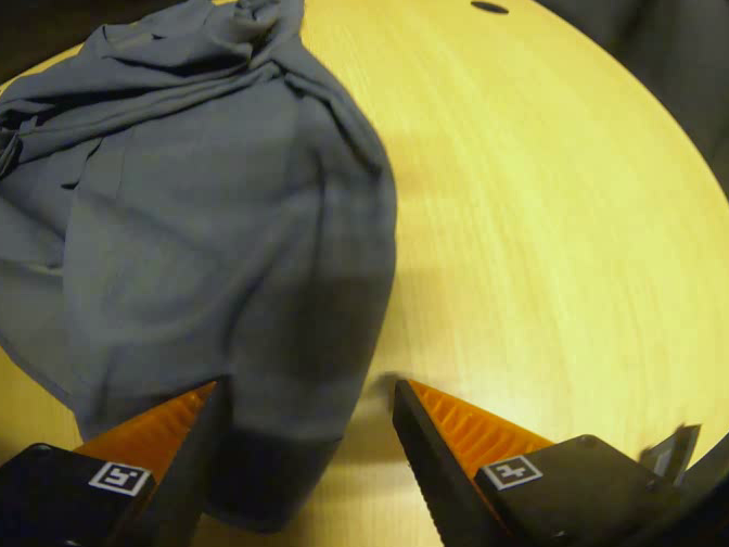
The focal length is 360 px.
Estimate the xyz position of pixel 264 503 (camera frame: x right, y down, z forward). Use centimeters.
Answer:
(-3.8, 12.2, 12.3)

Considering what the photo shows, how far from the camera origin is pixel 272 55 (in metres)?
0.223

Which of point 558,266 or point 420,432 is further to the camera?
point 558,266

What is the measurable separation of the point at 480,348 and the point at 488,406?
0.108 feet

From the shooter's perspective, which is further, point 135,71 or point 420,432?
point 135,71

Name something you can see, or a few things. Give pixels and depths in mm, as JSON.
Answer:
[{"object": "garment", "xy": [212, 212], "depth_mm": 183}, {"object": "wooden table", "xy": [559, 201], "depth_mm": 196}]

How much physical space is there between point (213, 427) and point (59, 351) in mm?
121

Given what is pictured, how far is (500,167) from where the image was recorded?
0.205 m

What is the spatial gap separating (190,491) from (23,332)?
6.80 inches

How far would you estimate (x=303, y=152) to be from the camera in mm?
200

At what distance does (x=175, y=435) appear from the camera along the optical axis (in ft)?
0.300

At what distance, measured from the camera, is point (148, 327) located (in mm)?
148

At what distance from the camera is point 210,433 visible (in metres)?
0.107

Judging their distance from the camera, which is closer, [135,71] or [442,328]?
[442,328]

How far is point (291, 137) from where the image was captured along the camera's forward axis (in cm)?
20.6

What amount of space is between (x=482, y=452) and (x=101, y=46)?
1.951ft

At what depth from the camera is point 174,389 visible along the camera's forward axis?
0.141m

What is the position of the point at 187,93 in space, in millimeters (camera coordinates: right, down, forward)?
(-135, -161, 215)
